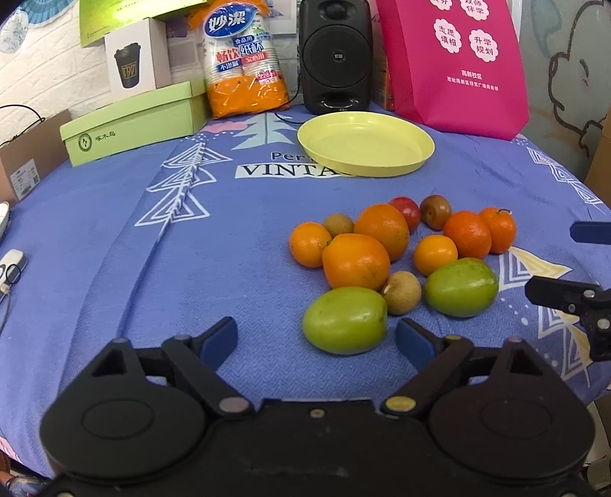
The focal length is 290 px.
Please tell me the depth of the blue cloth located at column 115, row 249 as seen from the camera. Give it in centimeters. -> 20.0 centimetres
What's the range from the camera to the speaker located at column 335, row 57? Give it in centimeters. -> 41.6 centimetres
From this vantage point, how far off is the pink bag located at column 456, row 65? Give it in centimeters. -> 39.4 centimetres
depth from camera for the small brown fruit located at column 402, row 293
Give it in centimeters. -> 15.3 centimetres
How far away does the yellow plate located at column 365, row 143 sit from the point where this was shot? Give it in centimeters. -> 36.5 centimetres
I want to know how far the green fruit located at column 346, row 320 is from the camera. Give it in centimeters. -> 13.4 centimetres
Please report the distance between the lens and the spot at pixel column 125, row 202. Give it in centimeters. -> 25.6 centimetres
Depth of the spot at pixel column 442, row 181 from the viewer? Give it in centimeters. -> 30.3 centimetres
